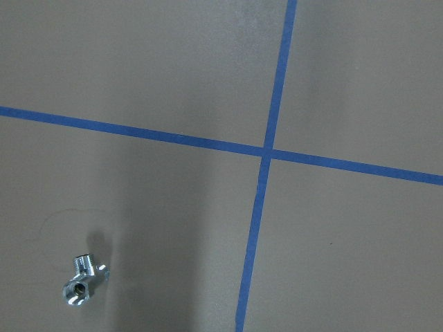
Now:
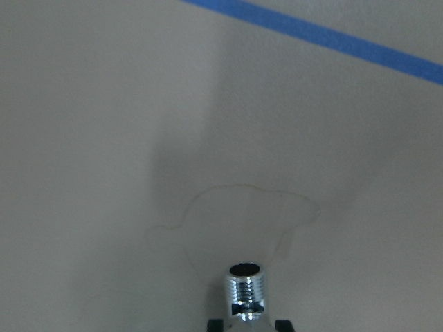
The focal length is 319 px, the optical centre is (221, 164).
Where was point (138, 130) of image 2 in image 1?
[2, 183]
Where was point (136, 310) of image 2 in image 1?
[14, 294]
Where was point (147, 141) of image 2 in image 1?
[7, 189]
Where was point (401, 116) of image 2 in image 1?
[144, 154]
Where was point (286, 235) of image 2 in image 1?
[95, 231]
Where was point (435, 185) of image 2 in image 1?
[170, 189]
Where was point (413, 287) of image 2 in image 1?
[172, 250]
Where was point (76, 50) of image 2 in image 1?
out of view
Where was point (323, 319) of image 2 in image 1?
[125, 280]
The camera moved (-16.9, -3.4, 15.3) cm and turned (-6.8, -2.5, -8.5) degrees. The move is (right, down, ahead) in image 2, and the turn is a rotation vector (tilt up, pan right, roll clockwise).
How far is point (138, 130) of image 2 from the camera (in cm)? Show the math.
Match in image 1: (2, 183)
Lens distortion: small
Without the rotation = (2, 183) rotated by (6.8, 2.5, 8.5) degrees = (23, 114)
Disparity in x = 23 - 138 = -115 px
Pixels from centre = 23 - 221 = -198 px
Depth = (focal length · move right - pixels from centre · move ahead) / disparity = (319 · (-16.9) - (-198) · 15.3) / (-115) = (-5391.1 - (-3029.4)) / (-115) = -2361.7 / (-115) = 20.5 cm
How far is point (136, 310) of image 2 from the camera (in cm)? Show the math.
Match in image 1: (14, 294)
Lens distortion: small
Without the rotation = (14, 294) rotated by (6.8, 2.5, 8.5) degrees = (27, 220)
Disparity in x = 27 - 136 = -109 px
Pixels from centre = 27 - 221 = -194 px
Depth = (focal length · move right - pixels from centre · move ahead) / disparity = (319 · (-16.9) - (-194) · 15.3) / (-109) = (-5391.1 - (-2968.2)) / (-109) = -2422.9 / (-109) = 22.2 cm
